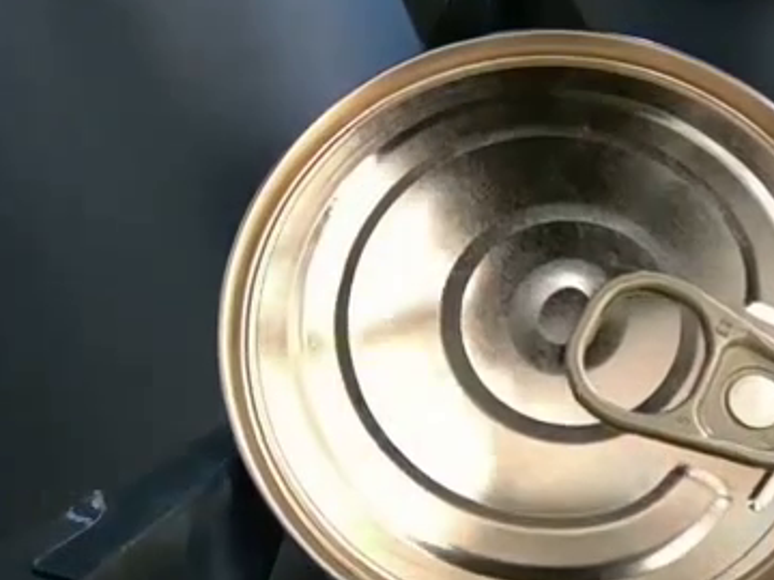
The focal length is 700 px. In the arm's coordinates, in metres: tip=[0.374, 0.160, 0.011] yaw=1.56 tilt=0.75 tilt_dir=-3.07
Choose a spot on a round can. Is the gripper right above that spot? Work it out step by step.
Round can: at (551, 168)
Where the gripper would land: (560, 443)
Gap right in the image: about -0.001 m
Gap up in the image: about 0.029 m
Image right, in the arm's axes = (cos(yaw), sin(yaw)) = (cos(1.56), sin(1.56)) = (0.011, 1.000)
Image up, in the arm's axes = (-sin(yaw), cos(yaw)) = (-1.000, 0.011)
Move = gap right * image right + gap up * image up = -0.001 * (0.011, 1.000) + 0.029 * (-1.000, 0.011) = (-0.029, -0.001) m
Goal = tip + move = (0.374, 0.160) + (-0.029, -0.001) = (0.345, 0.159) m
Distance to move = sqrt((-0.029)^2 + (-0.001)^2) = 0.029 m
Lined up (within 0.02 m)? 0.029 >= 0.02, so no
